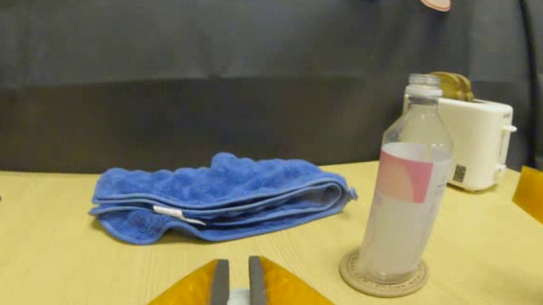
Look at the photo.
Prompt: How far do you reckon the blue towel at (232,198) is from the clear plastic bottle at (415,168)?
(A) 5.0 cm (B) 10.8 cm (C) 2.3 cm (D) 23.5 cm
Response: D

